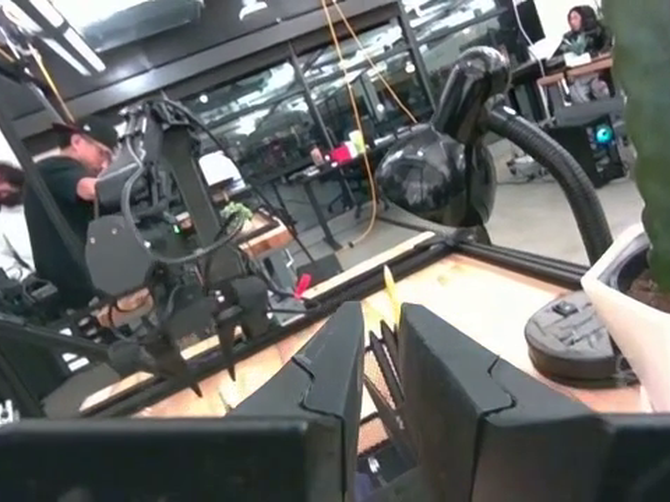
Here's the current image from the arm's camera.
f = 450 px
Input: From the camera's viewpoint, is the spot at 514,271 closer in than the spot at 335,186? (Y/N)
Output: Y
Input: I'd like to know which is nearer the camera: the spot at 346,225 or the spot at 566,29.
Output: The spot at 566,29
Input: depth check: the spot at 487,116 beyond the spot at 191,193? (Y/N)
Output: N
Input: Can you tell if the spot at 416,71 is more than 7 feet away from the camera? (Y/N)
Output: Y
